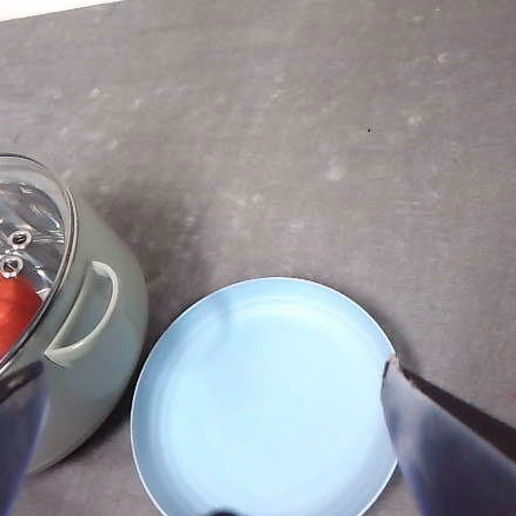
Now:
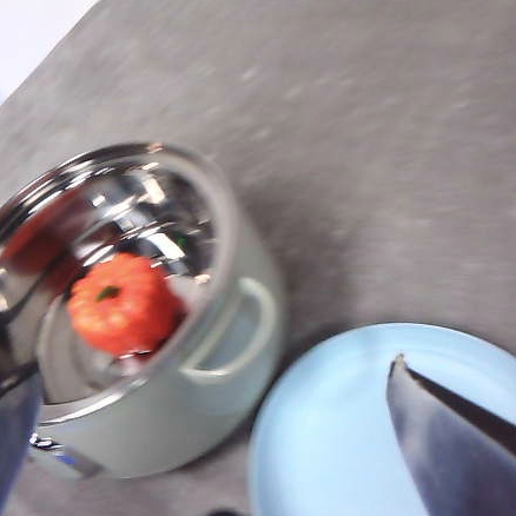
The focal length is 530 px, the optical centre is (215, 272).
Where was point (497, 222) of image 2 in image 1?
[314, 186]
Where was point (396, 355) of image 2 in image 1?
[246, 311]
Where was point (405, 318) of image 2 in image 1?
[252, 280]
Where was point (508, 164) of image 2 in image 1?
[317, 137]
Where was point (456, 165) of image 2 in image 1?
[278, 145]
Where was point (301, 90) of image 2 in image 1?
[142, 100]
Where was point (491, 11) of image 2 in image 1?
[292, 12]
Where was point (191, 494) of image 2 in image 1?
[84, 479]
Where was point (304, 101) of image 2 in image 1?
[146, 110]
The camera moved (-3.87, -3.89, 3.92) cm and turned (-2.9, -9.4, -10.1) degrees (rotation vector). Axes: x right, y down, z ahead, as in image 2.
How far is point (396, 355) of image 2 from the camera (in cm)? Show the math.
Same point in image 1: (246, 311)
Lens distortion: small
With the camera's turn undone = (246, 311) rotated by (2.9, 9.4, 10.1) degrees = (329, 297)
Parallax in x = 329 - 396 = -67 px
Pixels from centre = 329 - 215 = 114 px
Depth = (focal length · move right - pixels from centre · move ahead) / parallax = (530 · (-3.87) - 114 · 3.92) / (-67) = (-2051.1 - 446.88) / (-67) = -2497.98 / (-67) = 37.3 cm
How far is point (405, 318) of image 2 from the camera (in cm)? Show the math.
Same point in image 1: (252, 280)
Lens distortion: small
With the camera's turn undone = (252, 280) rotated by (2.9, 9.4, 10.1) degrees = (341, 267)
Parallax in x = 341 - 405 = -64 px
Pixels from centre = 341 - 215 = 126 px
Depth = (focal length · move right - pixels from centre · move ahead) / parallax = (530 · (-3.87) - 126 · 3.92) / (-64) = (-2051.1 - 493.92) / (-64) = -2545.02 / (-64) = 39.8 cm
